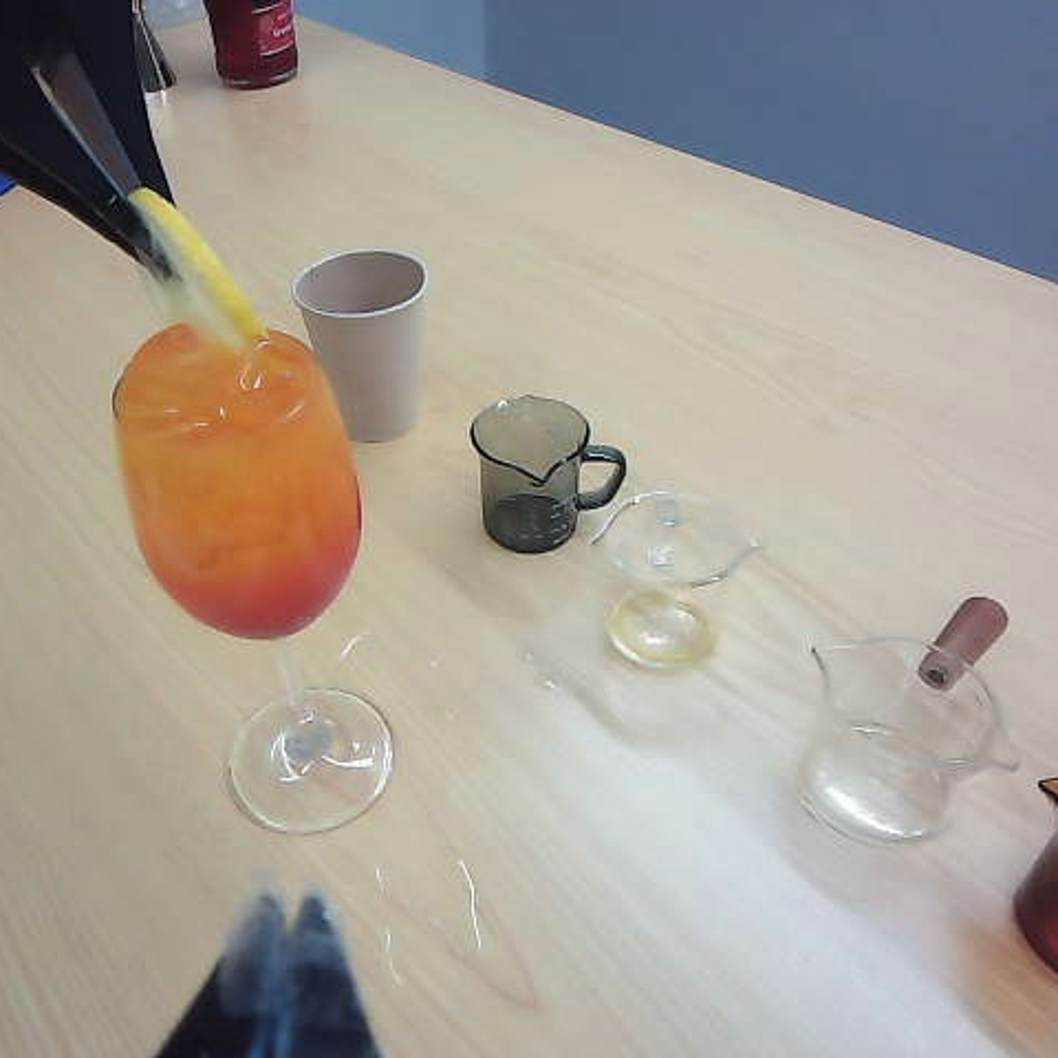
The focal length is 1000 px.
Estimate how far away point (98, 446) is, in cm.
63.2
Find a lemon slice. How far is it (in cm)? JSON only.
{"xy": [210, 292], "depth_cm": 30.5}
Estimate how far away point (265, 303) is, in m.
0.742
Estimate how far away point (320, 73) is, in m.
1.090
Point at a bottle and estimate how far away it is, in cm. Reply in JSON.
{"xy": [265, 65], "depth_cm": 105.8}
